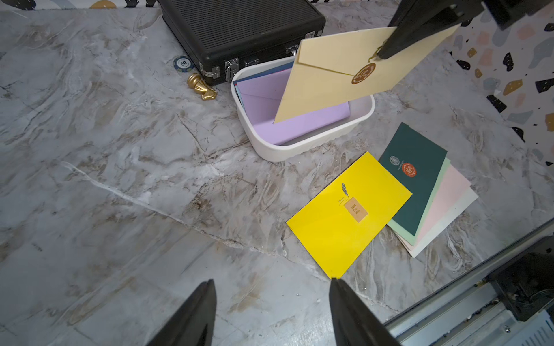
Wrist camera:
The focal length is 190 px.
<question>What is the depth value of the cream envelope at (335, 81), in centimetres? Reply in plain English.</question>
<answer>From the lens, the cream envelope at (335, 81) is about 22.4 cm away.</answer>
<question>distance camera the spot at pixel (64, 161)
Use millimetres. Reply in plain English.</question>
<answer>The camera is separated from the spot at pixel (64, 161) by 288 mm.</answer>
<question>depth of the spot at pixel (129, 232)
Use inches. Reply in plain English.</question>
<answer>Measured from the camera, the spot at pixel (129, 232) is 10.6 in away.</answer>
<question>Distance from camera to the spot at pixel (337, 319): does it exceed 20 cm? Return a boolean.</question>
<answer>false</answer>
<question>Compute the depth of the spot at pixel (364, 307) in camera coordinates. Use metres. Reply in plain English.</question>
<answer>Along the camera's viewing axis, the spot at pixel (364, 307) is 0.072 m out.</answer>
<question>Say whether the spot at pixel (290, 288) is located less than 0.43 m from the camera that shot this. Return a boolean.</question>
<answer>true</answer>
